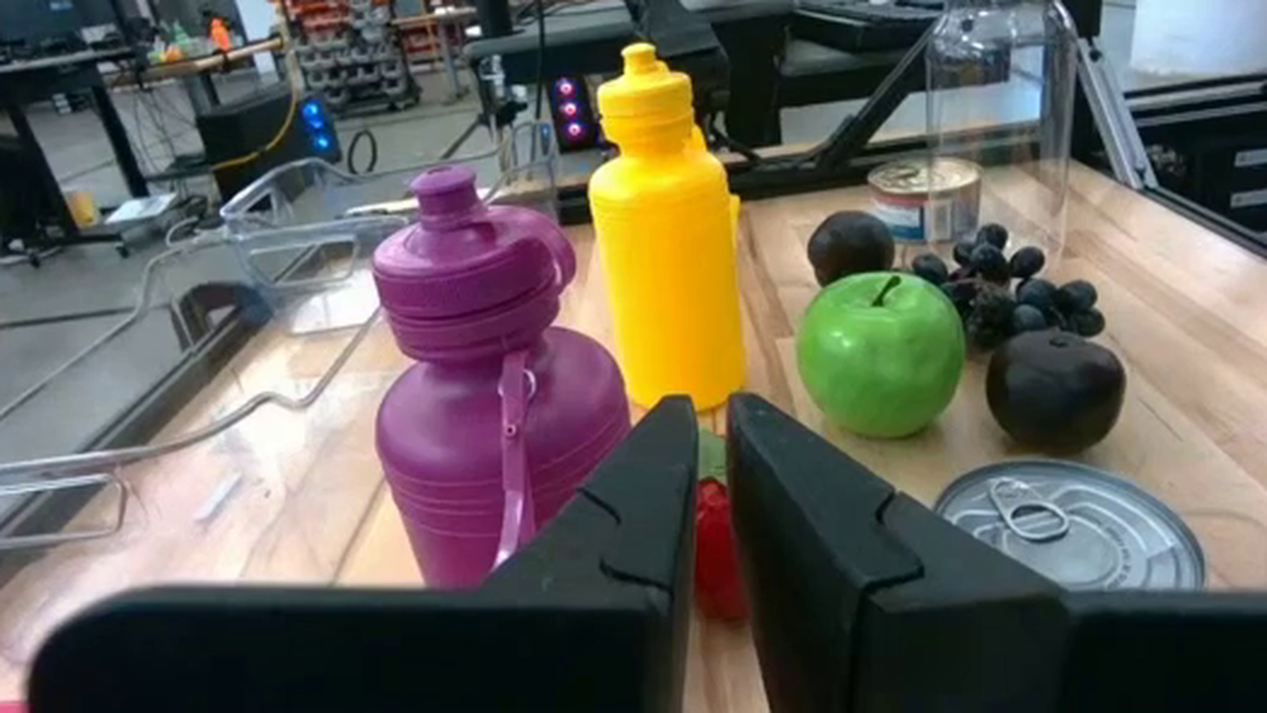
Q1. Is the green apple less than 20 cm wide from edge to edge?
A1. yes

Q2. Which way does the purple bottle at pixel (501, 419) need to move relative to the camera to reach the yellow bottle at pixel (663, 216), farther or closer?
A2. farther

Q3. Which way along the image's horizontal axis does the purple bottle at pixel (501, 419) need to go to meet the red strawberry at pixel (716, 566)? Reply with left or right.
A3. right

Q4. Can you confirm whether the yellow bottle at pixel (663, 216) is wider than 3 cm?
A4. yes

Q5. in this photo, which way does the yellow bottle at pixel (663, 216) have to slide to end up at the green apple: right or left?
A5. right

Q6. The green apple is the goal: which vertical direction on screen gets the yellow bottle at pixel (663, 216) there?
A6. down

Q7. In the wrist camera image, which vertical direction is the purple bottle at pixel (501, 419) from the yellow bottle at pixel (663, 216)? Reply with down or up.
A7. down

